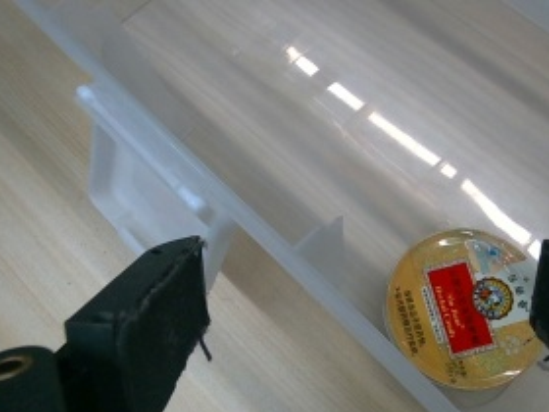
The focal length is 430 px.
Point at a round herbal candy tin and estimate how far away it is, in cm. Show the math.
Pixel: (459, 291)
Endpoints: (457, 230), (465, 388)
Size in the image = sqrt((465 - 457)^2 + (388 - 230)^2) = 158 px
Physical size: about 6.8 cm
Depth = focal length * physical size / size in the image = 430 * 6.8 / 158 = 18.5 cm
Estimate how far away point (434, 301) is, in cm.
18.4
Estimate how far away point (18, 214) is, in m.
0.24
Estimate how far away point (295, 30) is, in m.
0.26
